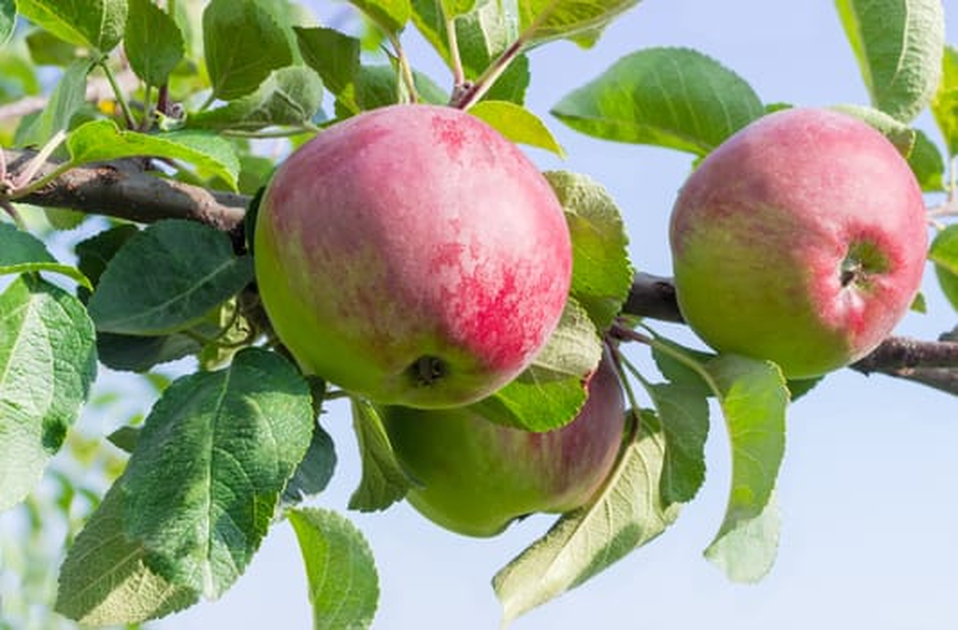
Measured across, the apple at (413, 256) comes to 3 inches.
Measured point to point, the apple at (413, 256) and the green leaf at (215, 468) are 3 inches apart.
